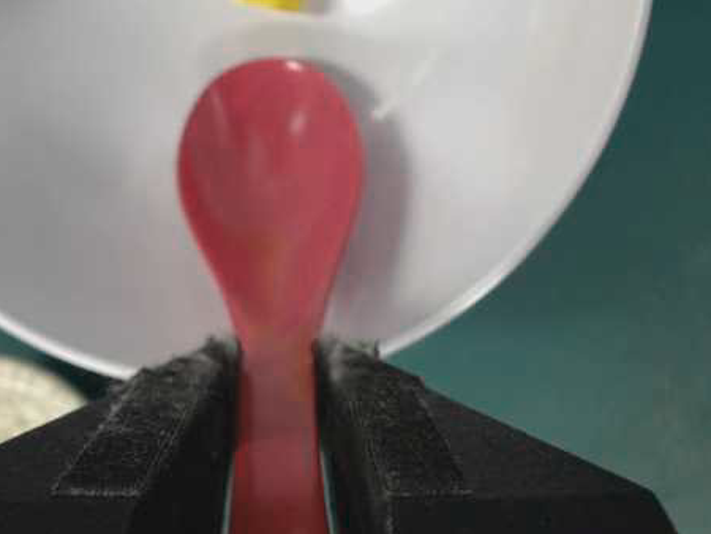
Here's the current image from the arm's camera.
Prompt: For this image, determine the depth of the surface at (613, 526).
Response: 0.086 m

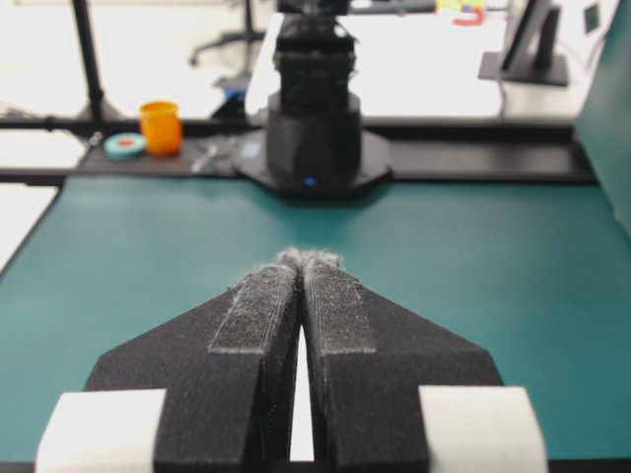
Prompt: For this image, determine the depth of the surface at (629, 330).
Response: 0.583 m

